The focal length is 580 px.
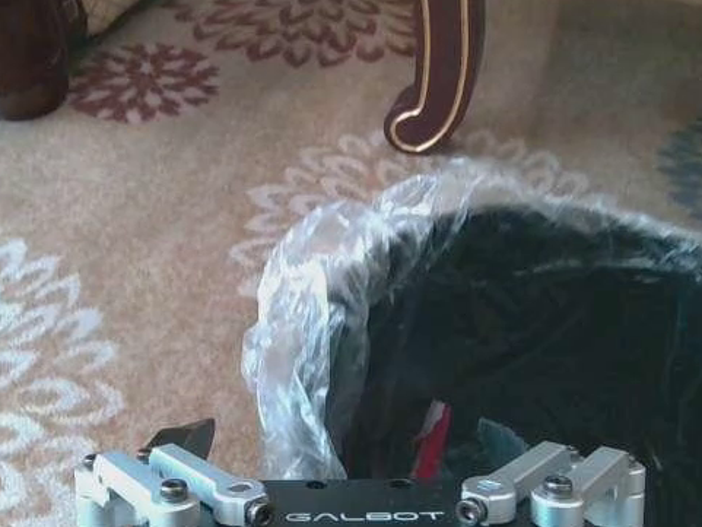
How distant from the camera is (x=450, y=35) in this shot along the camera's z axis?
2.082 feet

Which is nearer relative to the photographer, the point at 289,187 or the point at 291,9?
the point at 289,187

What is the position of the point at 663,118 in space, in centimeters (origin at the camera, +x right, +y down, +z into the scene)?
(43.2, -19.9, 83.4)

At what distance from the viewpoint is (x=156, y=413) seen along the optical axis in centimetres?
47.1

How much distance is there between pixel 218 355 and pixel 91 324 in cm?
12.9

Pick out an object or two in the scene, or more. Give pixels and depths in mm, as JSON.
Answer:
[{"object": "carved table leg", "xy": [447, 41], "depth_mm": 639}]

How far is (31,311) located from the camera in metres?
0.536

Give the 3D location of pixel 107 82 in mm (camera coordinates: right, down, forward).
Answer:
(-354, -262, 825)

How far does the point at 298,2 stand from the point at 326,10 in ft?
0.191

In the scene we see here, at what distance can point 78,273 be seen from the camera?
0.573 meters

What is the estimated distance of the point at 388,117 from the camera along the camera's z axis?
2.412 ft

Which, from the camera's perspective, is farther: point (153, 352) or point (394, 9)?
point (394, 9)

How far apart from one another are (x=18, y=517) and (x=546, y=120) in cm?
76.5

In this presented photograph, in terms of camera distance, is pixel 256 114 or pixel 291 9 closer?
pixel 256 114

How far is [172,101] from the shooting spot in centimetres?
80.2

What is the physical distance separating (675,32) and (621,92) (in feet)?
0.822

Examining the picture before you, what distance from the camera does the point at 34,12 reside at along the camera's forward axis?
2.265 ft

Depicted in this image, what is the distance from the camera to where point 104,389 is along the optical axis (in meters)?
0.484
